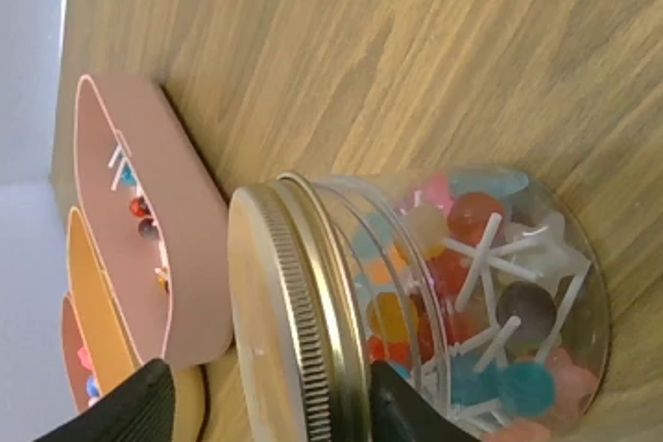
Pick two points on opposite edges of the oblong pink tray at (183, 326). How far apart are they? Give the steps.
Physical size ≈ 17.4 cm
Opposite edges: (108, 77), (207, 362)
Size in pixels = √((207 - 108)² + (362 - 77)²) = 302 px
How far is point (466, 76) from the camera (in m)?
0.208
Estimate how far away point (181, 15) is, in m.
0.395
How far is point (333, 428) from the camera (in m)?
0.134
